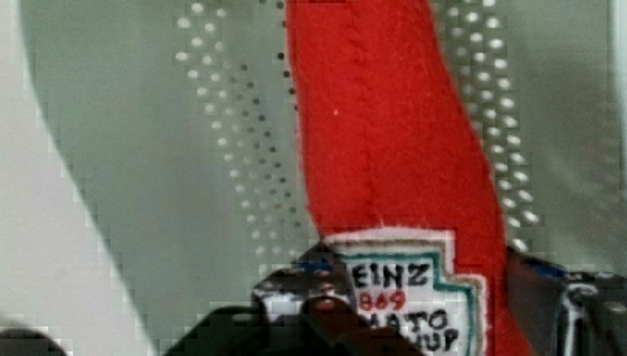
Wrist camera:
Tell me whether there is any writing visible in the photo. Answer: Yes, there is writing visible.
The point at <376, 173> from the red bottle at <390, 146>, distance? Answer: 0.011 m
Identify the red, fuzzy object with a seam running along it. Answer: It is a fabric ketchup bottle, apparently a soft toy.
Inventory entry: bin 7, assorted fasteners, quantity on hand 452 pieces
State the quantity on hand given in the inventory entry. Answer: 452 pieces
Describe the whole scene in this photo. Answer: A red, fuzzy, felt-like ketchup bottle with a stitched label lies on a pale grey-green surface dotted with rows of small spots. Dark gripper parts reach in along the bottom edge, close to the label. A whitish area fills the left side.
